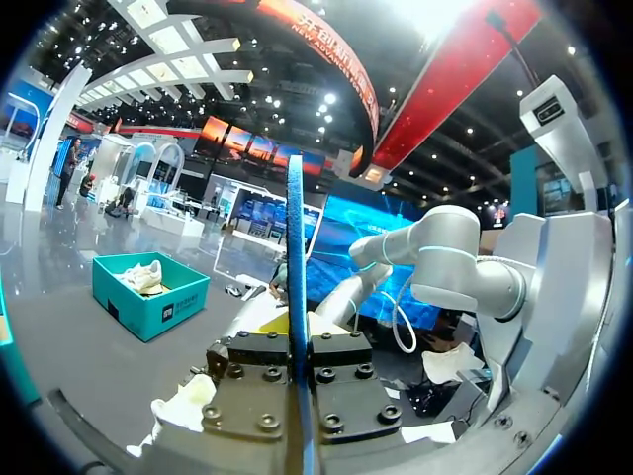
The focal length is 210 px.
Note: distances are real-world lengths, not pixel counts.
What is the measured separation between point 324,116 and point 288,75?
1636mm

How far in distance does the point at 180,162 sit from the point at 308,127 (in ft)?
13.38

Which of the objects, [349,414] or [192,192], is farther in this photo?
[192,192]

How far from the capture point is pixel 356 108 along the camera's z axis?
4.14 metres

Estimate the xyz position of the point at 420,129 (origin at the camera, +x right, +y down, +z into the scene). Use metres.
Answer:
(2.571, -2.483, 3.875)

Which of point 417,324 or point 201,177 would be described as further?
point 201,177

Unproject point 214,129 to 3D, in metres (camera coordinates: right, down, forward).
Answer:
(-3.344, -3.778, 6.118)

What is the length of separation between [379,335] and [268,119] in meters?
6.77

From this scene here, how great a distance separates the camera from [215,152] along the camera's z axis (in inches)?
245.48

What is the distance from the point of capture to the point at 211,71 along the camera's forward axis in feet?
11.89

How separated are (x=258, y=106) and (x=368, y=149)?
3.67m

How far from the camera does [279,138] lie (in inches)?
262.57

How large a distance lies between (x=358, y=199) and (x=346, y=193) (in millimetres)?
150

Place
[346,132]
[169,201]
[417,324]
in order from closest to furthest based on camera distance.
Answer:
1. [417,324]
2. [169,201]
3. [346,132]

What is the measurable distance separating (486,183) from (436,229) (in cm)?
708.0

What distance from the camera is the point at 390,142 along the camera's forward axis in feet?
16.13

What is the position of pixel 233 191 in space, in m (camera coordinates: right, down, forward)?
(-2.509, -1.506, 6.552)

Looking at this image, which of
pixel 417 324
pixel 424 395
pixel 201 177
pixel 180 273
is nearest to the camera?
pixel 180 273

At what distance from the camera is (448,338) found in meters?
2.85

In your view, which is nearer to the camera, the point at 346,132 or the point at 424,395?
the point at 424,395

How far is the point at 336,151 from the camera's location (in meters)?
6.78

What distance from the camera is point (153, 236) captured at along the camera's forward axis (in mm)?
3724

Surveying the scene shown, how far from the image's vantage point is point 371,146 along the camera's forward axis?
5.21m
